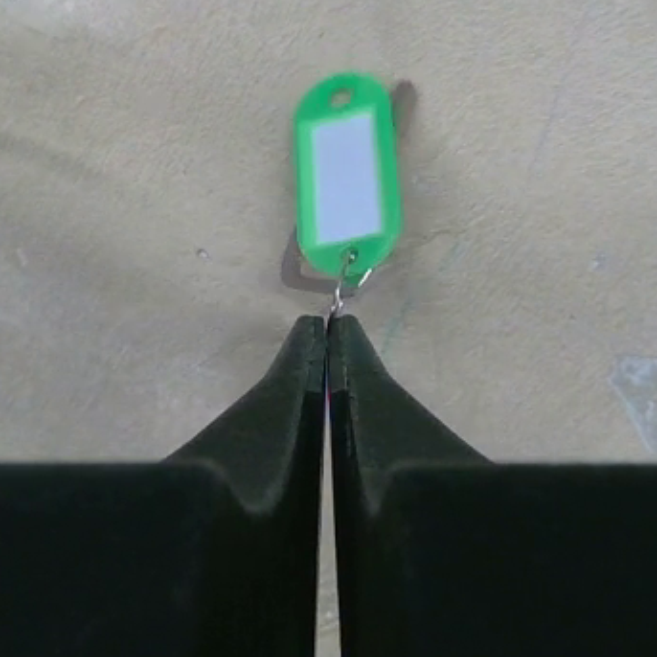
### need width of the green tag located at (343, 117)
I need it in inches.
0.8 in or so.

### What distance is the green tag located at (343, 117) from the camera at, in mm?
That's 160 mm.

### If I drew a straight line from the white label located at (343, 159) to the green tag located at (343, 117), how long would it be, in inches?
I'd say 0.4 in.

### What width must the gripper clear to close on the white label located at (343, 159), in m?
Just about 0.013 m.

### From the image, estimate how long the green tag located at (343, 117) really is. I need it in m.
About 0.046 m, I think.

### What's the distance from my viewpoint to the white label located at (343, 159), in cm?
The white label located at (343, 159) sits about 15.8 cm away.

